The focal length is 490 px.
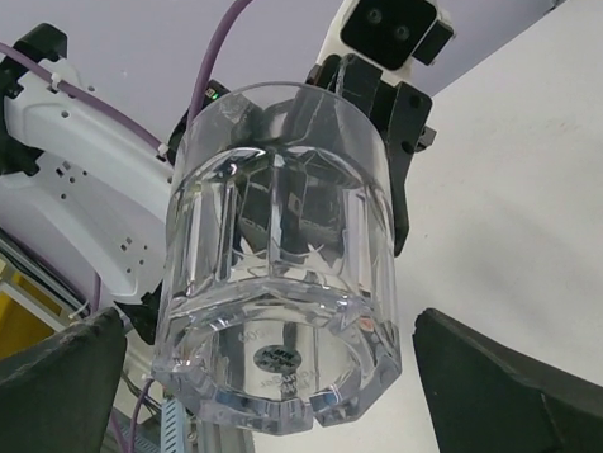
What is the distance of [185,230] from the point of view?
13.8cm

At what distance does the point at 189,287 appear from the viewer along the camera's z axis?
4.82 inches

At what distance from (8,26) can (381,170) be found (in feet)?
2.463

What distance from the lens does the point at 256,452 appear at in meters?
0.480

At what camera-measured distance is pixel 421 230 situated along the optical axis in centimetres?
59.3

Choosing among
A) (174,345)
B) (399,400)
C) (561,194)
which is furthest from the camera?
(561,194)

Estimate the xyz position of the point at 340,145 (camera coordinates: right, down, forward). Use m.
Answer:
(0.011, -0.024, 0.148)

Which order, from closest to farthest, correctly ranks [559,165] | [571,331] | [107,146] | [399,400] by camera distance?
[107,146]
[571,331]
[399,400]
[559,165]

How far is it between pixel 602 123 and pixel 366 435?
0.419 m

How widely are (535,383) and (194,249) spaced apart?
3.33 inches

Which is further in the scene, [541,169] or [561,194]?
[541,169]

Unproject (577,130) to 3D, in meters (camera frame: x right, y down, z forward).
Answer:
(0.306, -0.107, 0.571)

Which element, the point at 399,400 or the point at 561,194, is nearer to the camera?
the point at 399,400

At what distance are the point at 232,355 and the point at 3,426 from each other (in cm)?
6.2

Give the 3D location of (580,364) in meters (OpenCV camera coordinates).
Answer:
(0.210, 0.104, 0.374)

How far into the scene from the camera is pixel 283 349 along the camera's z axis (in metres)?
0.129

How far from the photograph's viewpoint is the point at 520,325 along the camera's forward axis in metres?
0.427

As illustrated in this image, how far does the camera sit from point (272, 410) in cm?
14.0

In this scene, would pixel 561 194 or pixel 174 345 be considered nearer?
pixel 174 345

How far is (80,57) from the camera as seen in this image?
2.443ft

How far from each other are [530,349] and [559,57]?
1.544ft

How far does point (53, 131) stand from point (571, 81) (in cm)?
60.3

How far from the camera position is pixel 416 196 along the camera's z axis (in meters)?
0.650
